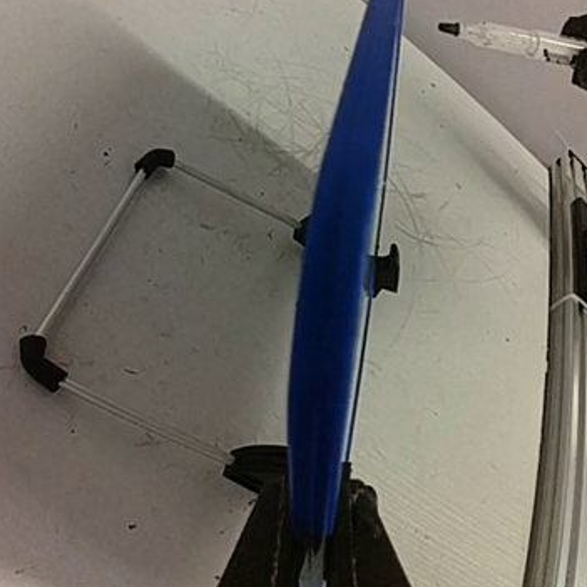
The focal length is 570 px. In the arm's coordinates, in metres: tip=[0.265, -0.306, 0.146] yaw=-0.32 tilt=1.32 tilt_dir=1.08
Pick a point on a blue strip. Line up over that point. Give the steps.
Blue strip: at (358, 188)
Going straight down, the gripper lands at: (114, 579)
Offset right in the image: about -0.032 m, ignoring height (the point only appears right of the landing spot because of the viewpoint)
Offset up in the image: about 0.010 m
Image right, in the arm's axes = (cos(yaw), sin(yaw)) = (cos(-0.32), sin(-0.32)) = (0.949, -0.315)
Image up, in the arm's axes = (-sin(yaw), cos(yaw)) = (0.315, 0.949)
Move = offset right * image right + offset up * image up = -0.032 * (0.949, -0.315) + 0.010 * (0.315, 0.949) = (-0.027, 0.020) m
New position = tip + move = (0.265, -0.306) + (-0.027, 0.020) = (0.238, -0.286) m
Length of the move = sqrt((-0.027)^2 + 0.020^2) = 0.034 m
Lined up to begin with (within 0.02 m)? 0.034 >= 0.02, so no
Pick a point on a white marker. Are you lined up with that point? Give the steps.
White marker: at (509, 37)
Going straight down, the gripper lands at: (114, 579)
Offset right in the image: about 0.039 m
Offset up in the image: about 0.131 m
Image right, in the arm's axes = (cos(yaw), sin(yaw)) = (cos(-0.32), sin(-0.32)) = (0.949, -0.315)
Image up, in the arm's axes = (-sin(yaw), cos(yaw)) = (0.315, 0.949)
Move = offset right * image right + offset up * image up = 0.039 * (0.949, -0.315) + 0.131 * (0.315, 0.949) = (0.078, 0.112) m
New position = tip + move = (0.265, -0.306) + (0.078, 0.112) = (0.343, -0.194) m
Length of the move = sqrt(0.078^2 + 0.112^2) = 0.136 m
Lined up (within 0.02 m)? 0.136 >= 0.02, so no
